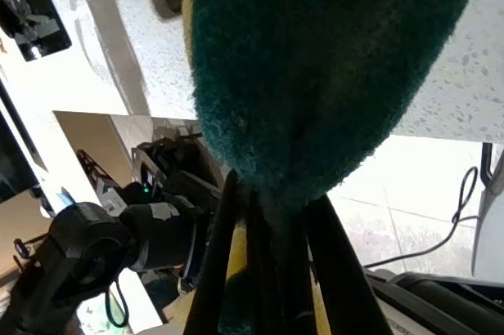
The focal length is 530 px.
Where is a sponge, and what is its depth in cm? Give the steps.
Pixel: (319, 17)
Edge pixels: (185, 32), (406, 108)
Apparent span = √((406 − 185)² + (108 − 32)²) = 234 px
Physical span ≈ 4.3 cm
Depth = focal length × physical span ÷ apparent span = 530 × 4.3 ÷ 234 = 9.7 cm
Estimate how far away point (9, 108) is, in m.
1.354
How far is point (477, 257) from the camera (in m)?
1.130
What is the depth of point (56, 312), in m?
0.577
